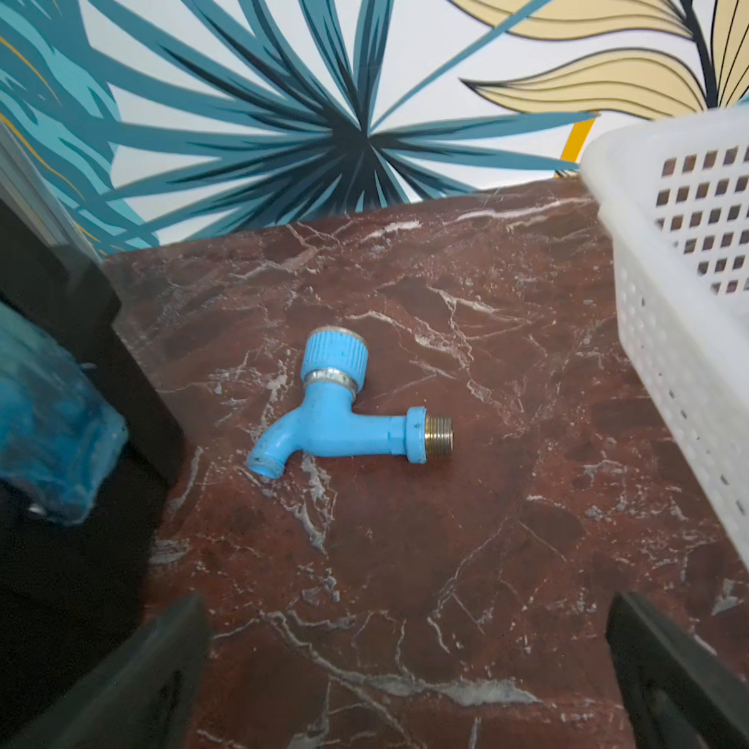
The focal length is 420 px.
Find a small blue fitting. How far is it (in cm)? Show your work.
Pixel: (321, 430)
Edges: (336, 327), (350, 456)
Size in the image = √((350 - 336)² + (456 - 327)²) = 130 px
Real size ≈ 7.0 cm
Depth = focal length · real size / size in the image = 420 · 7.0 / 130 = 22.6 cm
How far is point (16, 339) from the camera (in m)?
0.14
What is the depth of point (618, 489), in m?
0.20
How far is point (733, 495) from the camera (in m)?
0.16
